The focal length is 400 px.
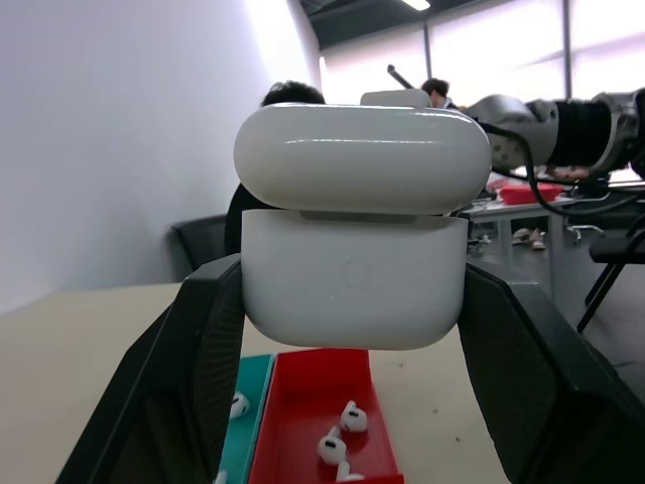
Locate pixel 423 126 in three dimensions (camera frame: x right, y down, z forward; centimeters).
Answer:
(1.9, -2.2, 7.4)

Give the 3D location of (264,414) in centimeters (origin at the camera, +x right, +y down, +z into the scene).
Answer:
(-4.2, 12.6, 29.2)

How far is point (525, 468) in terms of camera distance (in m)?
0.067

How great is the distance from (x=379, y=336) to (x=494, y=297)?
0.98 inches

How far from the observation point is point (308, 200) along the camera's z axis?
0.082 m

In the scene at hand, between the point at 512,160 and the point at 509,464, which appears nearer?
the point at 509,464

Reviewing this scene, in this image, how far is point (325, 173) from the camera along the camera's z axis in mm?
77

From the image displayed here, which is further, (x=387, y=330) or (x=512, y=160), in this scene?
(x=512, y=160)

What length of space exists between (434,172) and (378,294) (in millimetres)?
28

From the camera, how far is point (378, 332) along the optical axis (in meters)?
0.084

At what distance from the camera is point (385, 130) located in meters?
0.075

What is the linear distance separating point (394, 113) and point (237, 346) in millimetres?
57

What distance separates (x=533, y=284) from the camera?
74mm

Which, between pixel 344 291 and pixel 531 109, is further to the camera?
pixel 531 109

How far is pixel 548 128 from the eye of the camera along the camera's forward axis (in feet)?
1.091

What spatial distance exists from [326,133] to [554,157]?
1.142 feet

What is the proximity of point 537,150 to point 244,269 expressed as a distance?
13.29 inches

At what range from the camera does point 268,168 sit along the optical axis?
0.078 m

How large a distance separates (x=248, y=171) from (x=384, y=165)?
2.7 cm

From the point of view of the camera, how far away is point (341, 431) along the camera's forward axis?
1.033ft

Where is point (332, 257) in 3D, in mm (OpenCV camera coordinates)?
(2, 3, 86)
